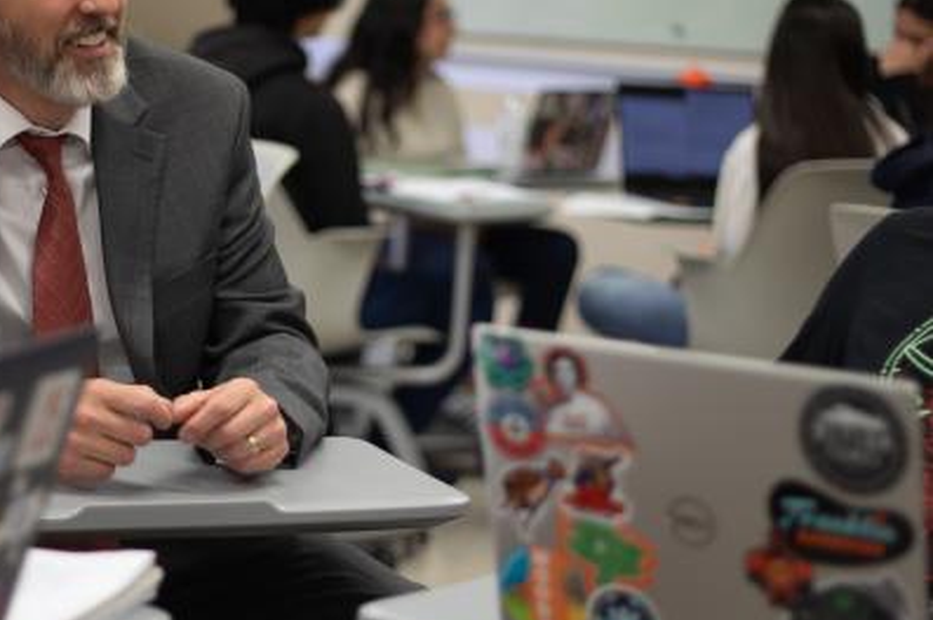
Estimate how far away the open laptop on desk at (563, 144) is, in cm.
598.8
